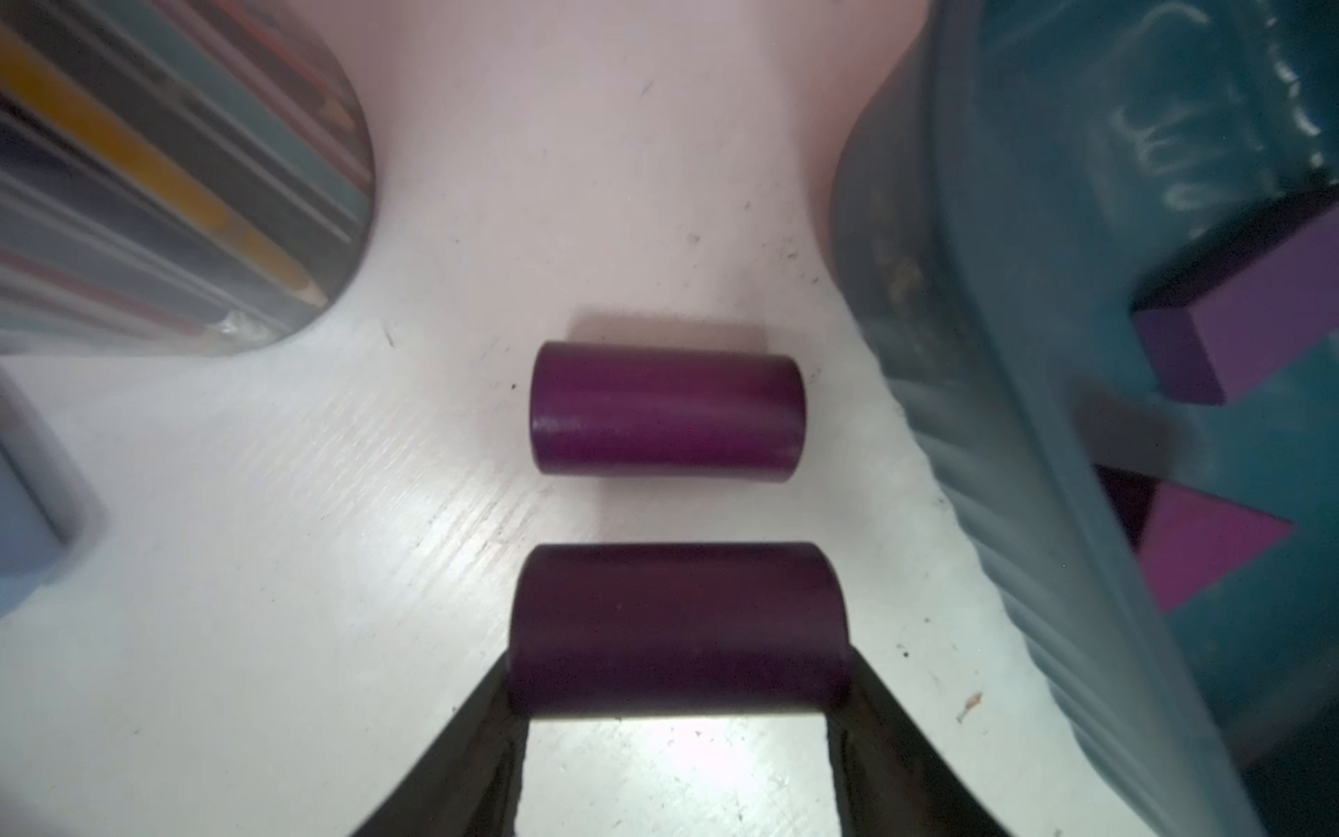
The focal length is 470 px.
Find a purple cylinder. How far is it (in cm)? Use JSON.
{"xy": [648, 629], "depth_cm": 8.2}
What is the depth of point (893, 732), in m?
0.070
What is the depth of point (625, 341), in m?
0.125
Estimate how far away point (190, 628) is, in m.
0.122
